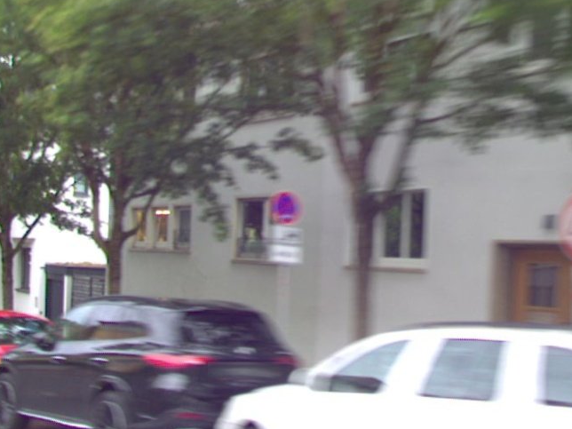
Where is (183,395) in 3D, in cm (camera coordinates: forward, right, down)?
(786, -91, 157)

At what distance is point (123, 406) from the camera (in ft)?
26.8

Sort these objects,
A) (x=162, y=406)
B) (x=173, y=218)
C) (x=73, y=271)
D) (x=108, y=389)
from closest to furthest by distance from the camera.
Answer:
1. (x=162, y=406)
2. (x=108, y=389)
3. (x=173, y=218)
4. (x=73, y=271)

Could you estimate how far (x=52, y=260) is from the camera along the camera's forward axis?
2952 centimetres

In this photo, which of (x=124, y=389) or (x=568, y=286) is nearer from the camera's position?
(x=124, y=389)

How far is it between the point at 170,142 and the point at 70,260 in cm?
1674

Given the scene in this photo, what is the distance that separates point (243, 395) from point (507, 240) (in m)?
7.00

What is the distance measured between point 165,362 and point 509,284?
7036 millimetres

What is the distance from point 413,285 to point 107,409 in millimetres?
7192

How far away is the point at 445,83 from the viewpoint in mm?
8541

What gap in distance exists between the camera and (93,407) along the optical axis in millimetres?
8699

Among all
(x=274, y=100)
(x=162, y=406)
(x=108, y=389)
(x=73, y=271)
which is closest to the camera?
(x=162, y=406)

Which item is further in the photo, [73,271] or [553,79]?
[73,271]

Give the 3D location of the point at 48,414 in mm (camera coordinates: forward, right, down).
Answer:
(9759, -2597, 2141)

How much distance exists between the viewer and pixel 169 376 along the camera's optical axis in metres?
7.90

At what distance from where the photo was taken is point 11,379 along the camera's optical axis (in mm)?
10564

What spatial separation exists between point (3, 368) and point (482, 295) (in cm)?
690

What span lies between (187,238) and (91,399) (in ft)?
40.1

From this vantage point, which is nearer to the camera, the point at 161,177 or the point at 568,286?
the point at 568,286

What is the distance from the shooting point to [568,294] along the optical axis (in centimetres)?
1251

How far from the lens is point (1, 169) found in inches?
760

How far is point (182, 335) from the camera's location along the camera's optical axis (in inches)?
322

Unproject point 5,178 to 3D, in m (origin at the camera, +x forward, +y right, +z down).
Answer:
(20.68, -6.35, -0.78)
